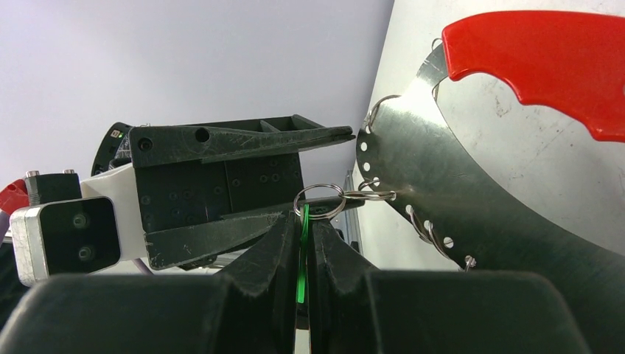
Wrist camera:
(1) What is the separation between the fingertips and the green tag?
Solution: 1.9 cm
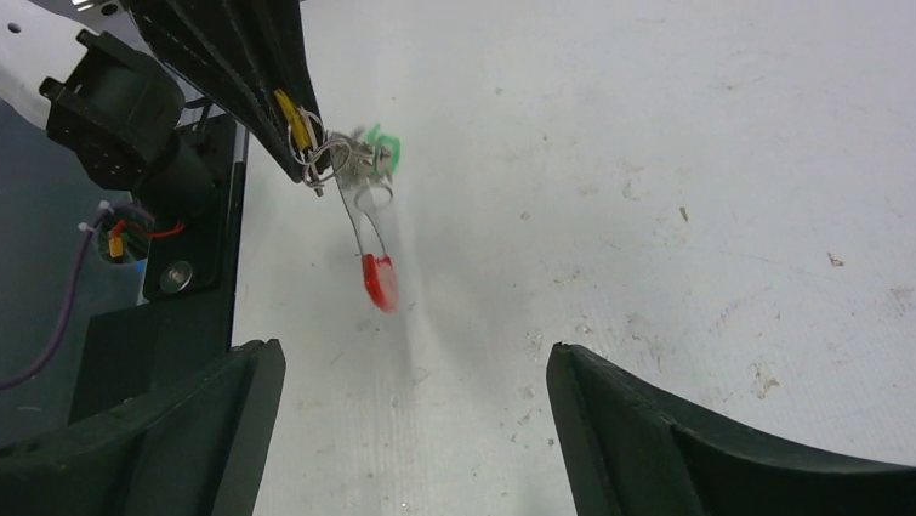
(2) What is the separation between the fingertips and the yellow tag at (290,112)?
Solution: 9.8 cm
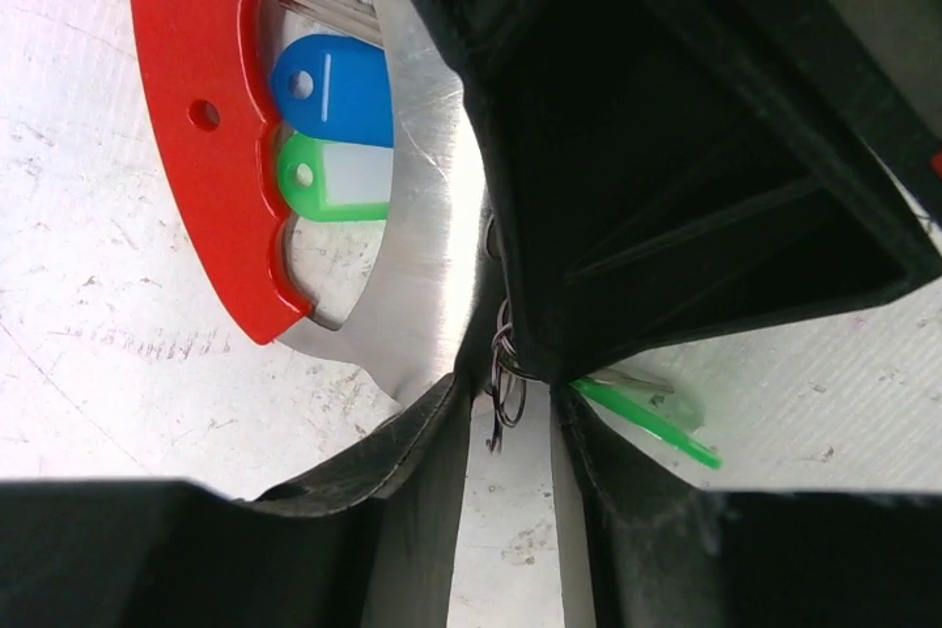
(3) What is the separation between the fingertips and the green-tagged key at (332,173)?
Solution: 6.8 cm
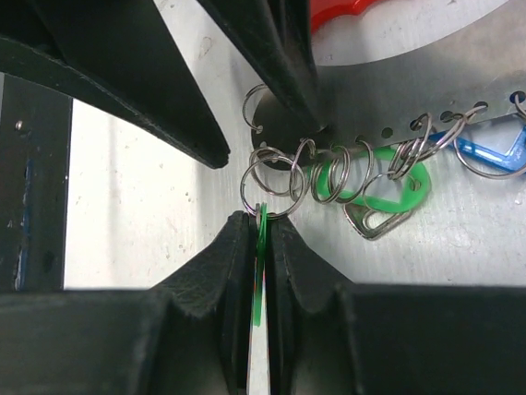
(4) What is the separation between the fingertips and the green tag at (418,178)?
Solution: 5.9 cm
